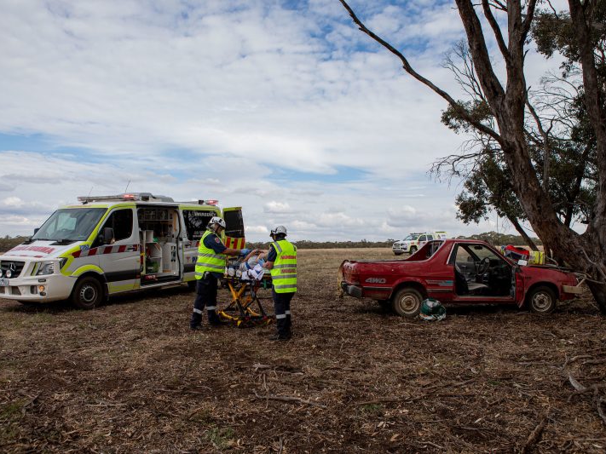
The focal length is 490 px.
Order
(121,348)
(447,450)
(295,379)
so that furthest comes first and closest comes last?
1. (121,348)
2. (295,379)
3. (447,450)

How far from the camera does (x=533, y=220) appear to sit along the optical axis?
31.5 ft

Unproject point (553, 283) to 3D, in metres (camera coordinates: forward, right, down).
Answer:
(9.49, 4.84, 1.09)

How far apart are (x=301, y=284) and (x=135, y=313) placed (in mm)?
6338

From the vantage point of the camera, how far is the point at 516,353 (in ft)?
21.5

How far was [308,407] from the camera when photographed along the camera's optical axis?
4696mm

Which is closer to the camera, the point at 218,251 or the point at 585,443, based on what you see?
the point at 585,443

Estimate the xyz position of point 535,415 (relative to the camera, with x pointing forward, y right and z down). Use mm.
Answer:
(4501, 2131, 1726)

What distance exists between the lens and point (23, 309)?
1020 centimetres

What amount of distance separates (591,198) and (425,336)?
502 inches

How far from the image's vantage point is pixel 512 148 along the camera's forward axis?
9.08 meters

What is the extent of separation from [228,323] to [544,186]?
684 cm

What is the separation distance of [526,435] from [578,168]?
14239 millimetres

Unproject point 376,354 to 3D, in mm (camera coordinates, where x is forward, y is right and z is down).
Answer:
(6564, 982, 1716)

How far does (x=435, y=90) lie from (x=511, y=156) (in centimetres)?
189

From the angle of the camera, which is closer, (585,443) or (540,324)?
(585,443)

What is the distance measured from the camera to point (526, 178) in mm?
9237

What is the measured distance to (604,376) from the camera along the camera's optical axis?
17.9ft

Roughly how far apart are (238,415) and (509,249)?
1114cm

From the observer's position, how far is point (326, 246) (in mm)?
65736

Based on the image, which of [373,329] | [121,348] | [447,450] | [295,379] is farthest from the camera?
[373,329]

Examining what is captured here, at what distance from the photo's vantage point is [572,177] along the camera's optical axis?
1617cm

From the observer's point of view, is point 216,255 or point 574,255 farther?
point 574,255
